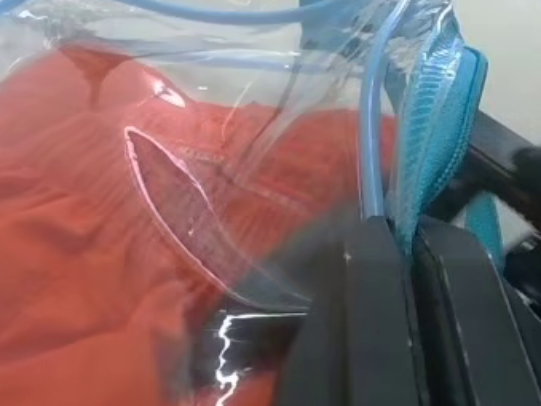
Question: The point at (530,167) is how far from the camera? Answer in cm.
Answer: roughly 11.9 cm

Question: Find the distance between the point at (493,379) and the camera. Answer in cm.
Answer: roughly 6.1 cm

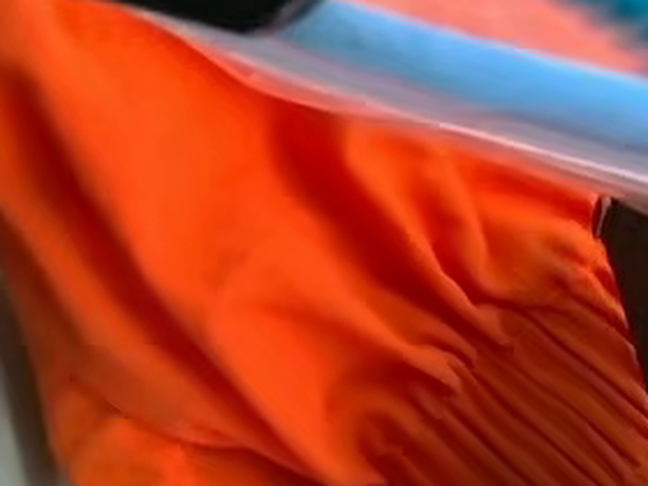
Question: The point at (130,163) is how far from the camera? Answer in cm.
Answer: roughly 9.6 cm

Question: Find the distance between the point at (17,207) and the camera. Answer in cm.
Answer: roughly 9.5 cm

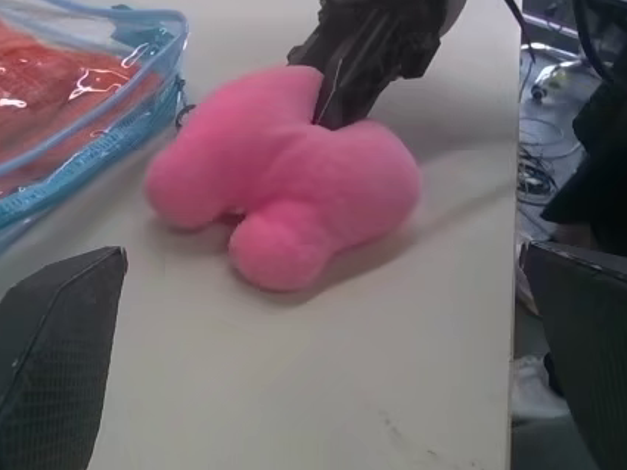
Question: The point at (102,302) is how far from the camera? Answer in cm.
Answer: roughly 8.5 cm

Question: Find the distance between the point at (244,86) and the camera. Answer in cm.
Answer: roughly 23.6 cm

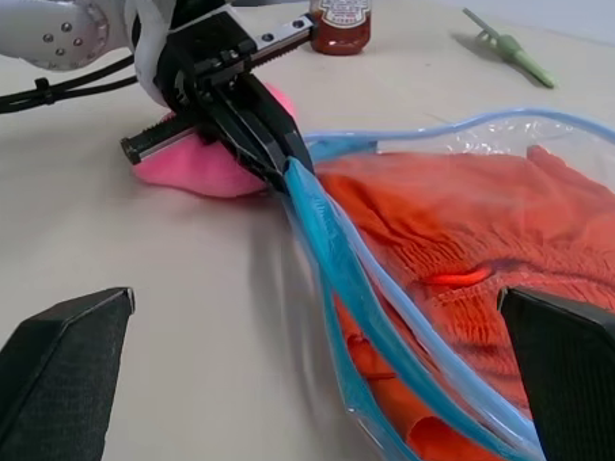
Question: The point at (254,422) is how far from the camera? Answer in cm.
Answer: roughly 19.8 cm

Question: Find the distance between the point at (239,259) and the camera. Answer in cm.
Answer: roughly 27.9 cm

